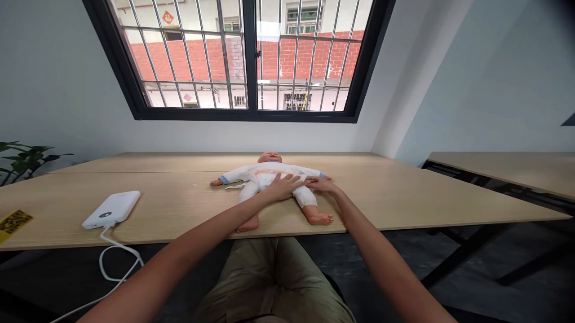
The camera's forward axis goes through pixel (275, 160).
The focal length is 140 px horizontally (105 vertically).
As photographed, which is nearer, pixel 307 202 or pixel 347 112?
pixel 307 202

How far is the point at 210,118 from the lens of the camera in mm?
902

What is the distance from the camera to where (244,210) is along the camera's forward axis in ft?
1.028

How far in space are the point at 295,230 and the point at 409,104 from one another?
3.582 ft

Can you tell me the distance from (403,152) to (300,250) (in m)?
1.028

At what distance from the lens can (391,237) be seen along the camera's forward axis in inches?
41.00

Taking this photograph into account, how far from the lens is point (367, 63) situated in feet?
2.695

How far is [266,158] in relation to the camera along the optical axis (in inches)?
24.84

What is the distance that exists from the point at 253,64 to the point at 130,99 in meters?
0.748

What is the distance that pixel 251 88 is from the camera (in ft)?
2.725

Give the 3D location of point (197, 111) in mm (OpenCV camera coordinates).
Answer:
(-473, -397, 859)

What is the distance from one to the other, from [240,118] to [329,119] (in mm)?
605

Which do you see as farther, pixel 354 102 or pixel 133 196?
pixel 354 102

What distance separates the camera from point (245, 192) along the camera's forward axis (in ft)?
1.393

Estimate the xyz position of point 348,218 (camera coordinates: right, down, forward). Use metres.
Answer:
(0.178, 0.186, 0.344)

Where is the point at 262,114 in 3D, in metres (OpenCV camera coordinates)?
(-0.083, -0.409, 0.941)

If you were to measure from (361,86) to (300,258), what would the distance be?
120.7 centimetres

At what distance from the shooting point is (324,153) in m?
1.215

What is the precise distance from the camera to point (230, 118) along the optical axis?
0.909m

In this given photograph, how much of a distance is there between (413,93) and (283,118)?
745 mm

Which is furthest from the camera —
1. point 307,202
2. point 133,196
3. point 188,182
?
point 188,182

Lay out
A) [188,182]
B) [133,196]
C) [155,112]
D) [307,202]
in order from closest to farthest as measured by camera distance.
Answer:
1. [307,202]
2. [133,196]
3. [188,182]
4. [155,112]
